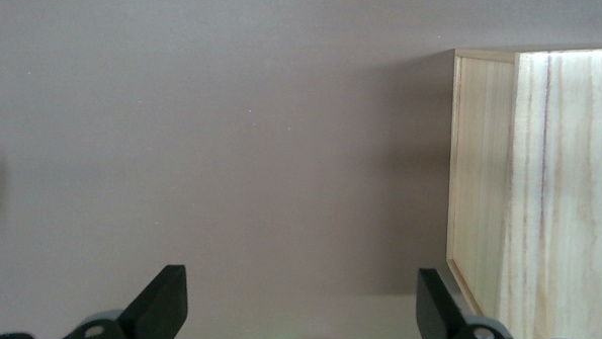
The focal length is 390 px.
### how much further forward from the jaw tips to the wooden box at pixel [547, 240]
24.3 cm

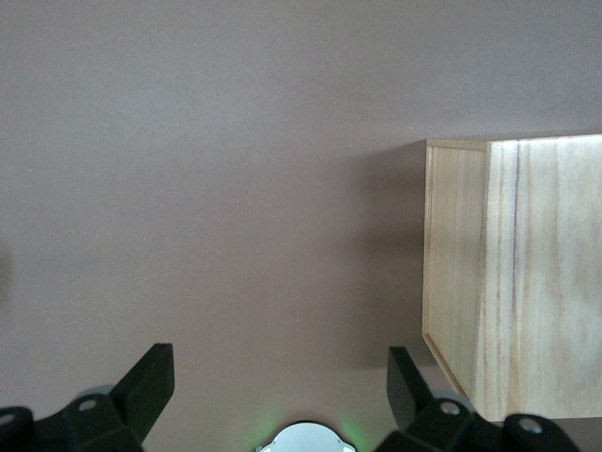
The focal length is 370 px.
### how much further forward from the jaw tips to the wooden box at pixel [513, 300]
24.5 cm

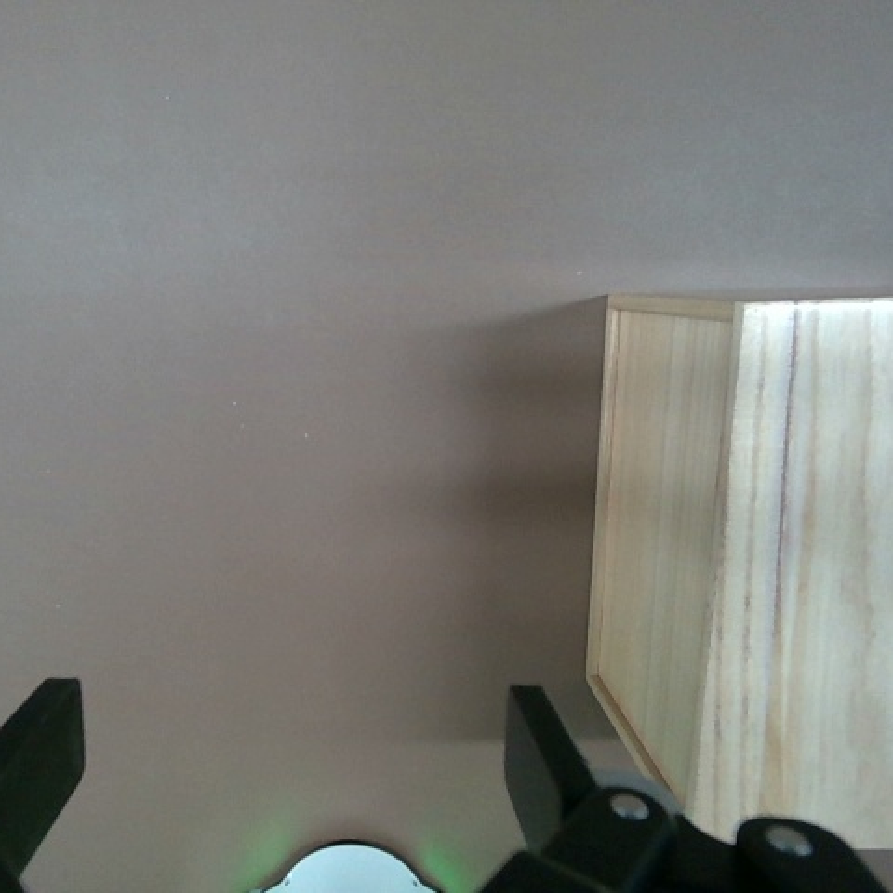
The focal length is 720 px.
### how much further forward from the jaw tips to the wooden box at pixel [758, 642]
25.3 cm

